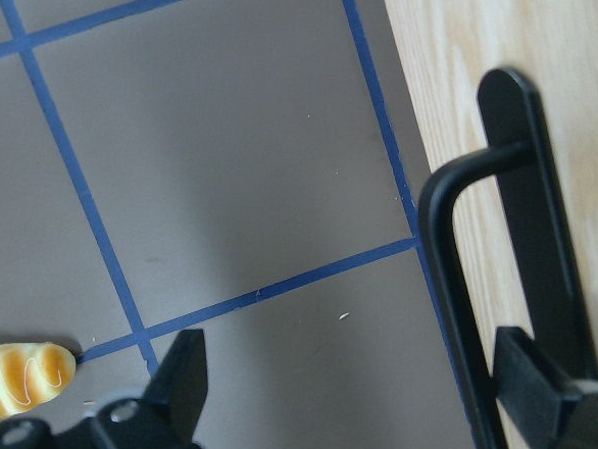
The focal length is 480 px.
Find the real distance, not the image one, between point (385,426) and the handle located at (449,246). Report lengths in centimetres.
around 32.3 cm

